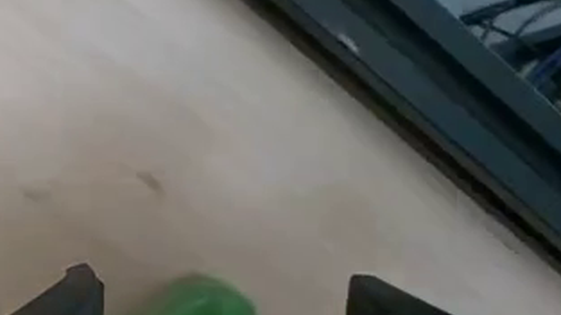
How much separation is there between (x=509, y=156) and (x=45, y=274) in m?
0.103

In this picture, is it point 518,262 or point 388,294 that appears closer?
point 388,294

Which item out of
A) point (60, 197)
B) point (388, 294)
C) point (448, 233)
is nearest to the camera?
point (388, 294)

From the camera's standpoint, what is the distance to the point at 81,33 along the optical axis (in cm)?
12.2

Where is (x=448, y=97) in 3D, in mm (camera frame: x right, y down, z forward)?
(33, -12, 127)

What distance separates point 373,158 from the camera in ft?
0.454

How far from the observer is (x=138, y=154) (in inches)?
4.95

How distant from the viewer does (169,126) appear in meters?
0.127

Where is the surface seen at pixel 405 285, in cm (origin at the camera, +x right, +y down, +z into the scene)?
(2.9, 3.0, 14.1)

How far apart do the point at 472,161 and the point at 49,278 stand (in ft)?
0.309

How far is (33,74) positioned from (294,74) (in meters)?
0.058

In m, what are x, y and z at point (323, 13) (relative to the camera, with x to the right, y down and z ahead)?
(0.008, -0.028, 0.118)

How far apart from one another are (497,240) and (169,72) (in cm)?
8.7

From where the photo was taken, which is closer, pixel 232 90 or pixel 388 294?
pixel 388 294

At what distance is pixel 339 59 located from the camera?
135 millimetres

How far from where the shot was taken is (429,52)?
0.126 meters

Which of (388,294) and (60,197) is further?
(60,197)

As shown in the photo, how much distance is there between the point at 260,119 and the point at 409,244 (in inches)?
1.80

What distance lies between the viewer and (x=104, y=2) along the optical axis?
123 millimetres

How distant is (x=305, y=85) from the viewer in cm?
13.4

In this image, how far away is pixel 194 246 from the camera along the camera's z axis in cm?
12.9

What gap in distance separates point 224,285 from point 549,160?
0.074m

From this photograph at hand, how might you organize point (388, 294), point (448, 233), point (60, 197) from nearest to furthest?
point (388, 294), point (60, 197), point (448, 233)
